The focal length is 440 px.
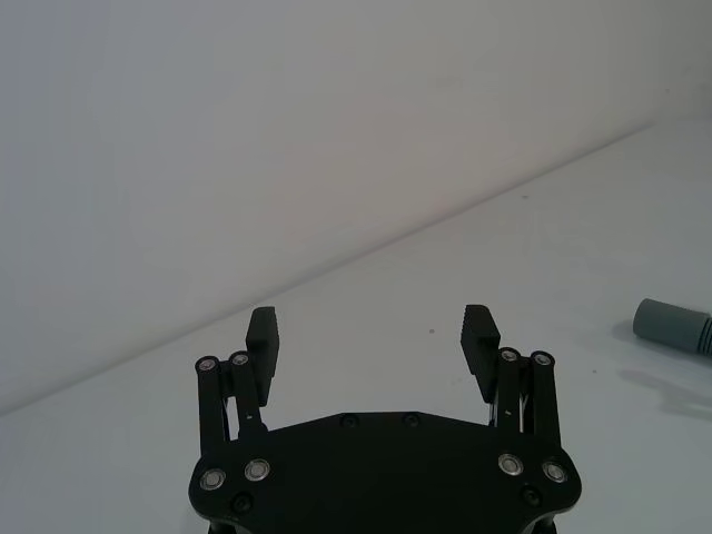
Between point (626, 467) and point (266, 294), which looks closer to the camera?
point (626, 467)

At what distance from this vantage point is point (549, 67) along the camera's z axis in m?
0.584

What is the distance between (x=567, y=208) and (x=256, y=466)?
0.524m

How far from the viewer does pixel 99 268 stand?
1.349ft

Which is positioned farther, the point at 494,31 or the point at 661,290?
the point at 494,31

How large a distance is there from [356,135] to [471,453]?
1.469ft

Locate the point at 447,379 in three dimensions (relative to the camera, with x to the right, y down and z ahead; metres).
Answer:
(0.073, 0.088, 0.346)

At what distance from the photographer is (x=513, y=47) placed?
546 millimetres

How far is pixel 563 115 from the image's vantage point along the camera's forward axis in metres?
0.630

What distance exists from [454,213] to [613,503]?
1.376 feet

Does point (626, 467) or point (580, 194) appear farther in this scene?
point (580, 194)

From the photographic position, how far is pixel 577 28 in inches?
22.69

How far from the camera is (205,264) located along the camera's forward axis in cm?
46.4

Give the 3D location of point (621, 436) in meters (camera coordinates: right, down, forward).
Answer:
(0.166, 0.104, 0.270)

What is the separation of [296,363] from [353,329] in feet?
0.209

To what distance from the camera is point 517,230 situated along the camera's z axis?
512 mm

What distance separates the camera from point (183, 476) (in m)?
0.326

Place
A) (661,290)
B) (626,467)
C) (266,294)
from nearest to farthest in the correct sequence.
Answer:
(626,467) → (661,290) → (266,294)

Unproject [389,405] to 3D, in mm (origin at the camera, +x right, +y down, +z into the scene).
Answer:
(27, 105, 338)

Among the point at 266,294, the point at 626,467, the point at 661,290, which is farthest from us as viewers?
the point at 266,294

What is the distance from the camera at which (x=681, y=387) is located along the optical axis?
0.943 feet

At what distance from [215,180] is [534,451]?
40.4 cm

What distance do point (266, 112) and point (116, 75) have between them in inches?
5.36
